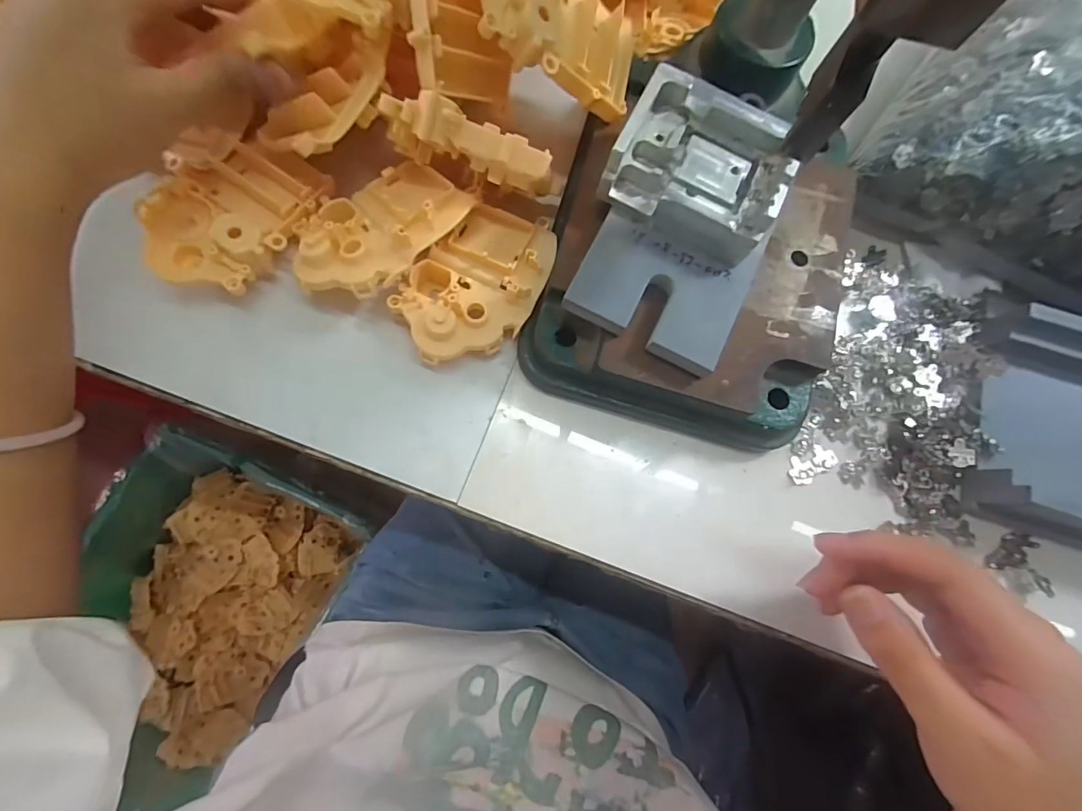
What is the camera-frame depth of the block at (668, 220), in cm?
22.3
